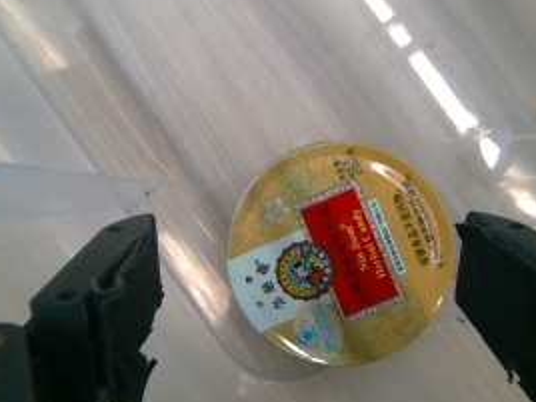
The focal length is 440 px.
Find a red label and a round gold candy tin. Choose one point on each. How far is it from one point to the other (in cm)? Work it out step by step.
Red label: at (335, 217), depth ≈ 13.2 cm
Round gold candy tin: at (341, 253), depth ≈ 13.2 cm
Gap in the image plane ≈ 1.1 cm
Depth gap = 13.2 - 13.2 = 0.0 cm
Straight-line distance = sqrt(gap in the image plane^2 + depth gap^2) = sqrt(1.1^2 + 0.0^2) = 1.1 cm
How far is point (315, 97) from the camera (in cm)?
15.8
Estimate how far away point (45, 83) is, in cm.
16.3
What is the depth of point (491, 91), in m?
0.156
